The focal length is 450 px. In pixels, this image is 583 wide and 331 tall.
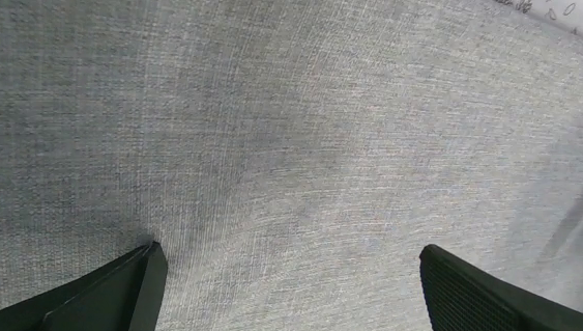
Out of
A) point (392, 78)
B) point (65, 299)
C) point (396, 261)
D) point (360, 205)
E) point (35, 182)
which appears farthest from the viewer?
point (396, 261)

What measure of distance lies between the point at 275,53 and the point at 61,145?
68 mm

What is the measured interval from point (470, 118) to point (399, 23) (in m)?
0.068

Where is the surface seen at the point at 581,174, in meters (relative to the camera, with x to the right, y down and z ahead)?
(0.189, 0.006, 0.286)

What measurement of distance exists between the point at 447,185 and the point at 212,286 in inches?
4.84

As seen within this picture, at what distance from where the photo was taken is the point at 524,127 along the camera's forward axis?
0.754 ft

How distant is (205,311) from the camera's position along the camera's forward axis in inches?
6.82

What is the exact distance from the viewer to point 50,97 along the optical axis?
0.381 feet

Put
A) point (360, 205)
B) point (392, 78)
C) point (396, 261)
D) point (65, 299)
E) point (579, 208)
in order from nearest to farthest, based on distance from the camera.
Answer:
1. point (65, 299)
2. point (392, 78)
3. point (360, 205)
4. point (396, 261)
5. point (579, 208)

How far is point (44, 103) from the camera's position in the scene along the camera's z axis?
0.116m

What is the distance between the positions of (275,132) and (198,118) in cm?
2.9

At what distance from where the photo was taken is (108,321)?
0.104m

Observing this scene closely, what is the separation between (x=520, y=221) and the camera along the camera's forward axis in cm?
27.2

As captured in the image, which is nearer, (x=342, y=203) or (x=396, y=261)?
(x=342, y=203)

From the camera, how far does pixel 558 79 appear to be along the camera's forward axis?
22.8 centimetres

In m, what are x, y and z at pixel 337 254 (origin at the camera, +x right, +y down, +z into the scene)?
(0.021, 0.040, 0.198)

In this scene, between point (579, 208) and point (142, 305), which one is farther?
point (579, 208)

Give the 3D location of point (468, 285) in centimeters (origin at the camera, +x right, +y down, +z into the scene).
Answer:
(4.2, 2.9, 10.4)

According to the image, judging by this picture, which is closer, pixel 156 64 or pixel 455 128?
pixel 156 64

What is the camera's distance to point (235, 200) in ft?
0.520

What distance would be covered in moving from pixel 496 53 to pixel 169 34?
0.142m

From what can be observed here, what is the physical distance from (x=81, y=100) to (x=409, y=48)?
11.5 cm

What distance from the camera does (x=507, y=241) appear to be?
27.4cm
